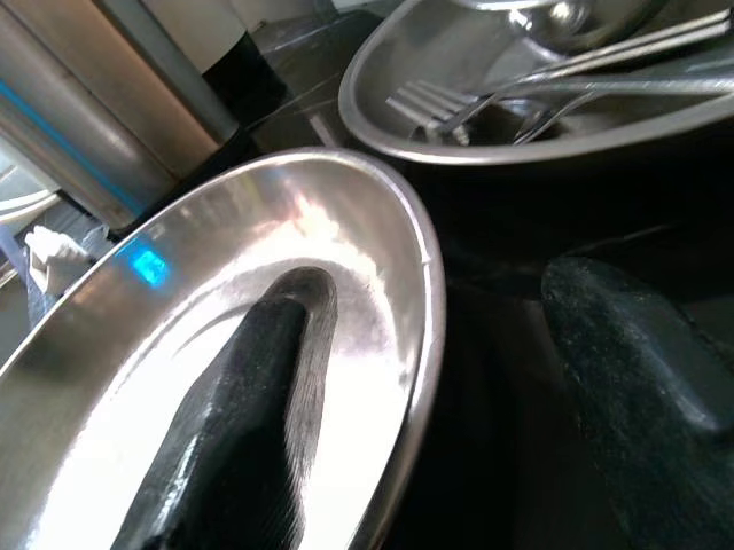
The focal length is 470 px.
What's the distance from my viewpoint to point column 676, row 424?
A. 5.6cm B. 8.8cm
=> A
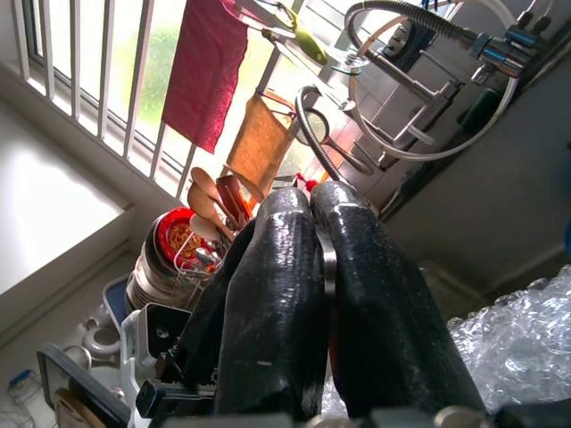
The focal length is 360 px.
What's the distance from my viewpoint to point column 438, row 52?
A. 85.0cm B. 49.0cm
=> B
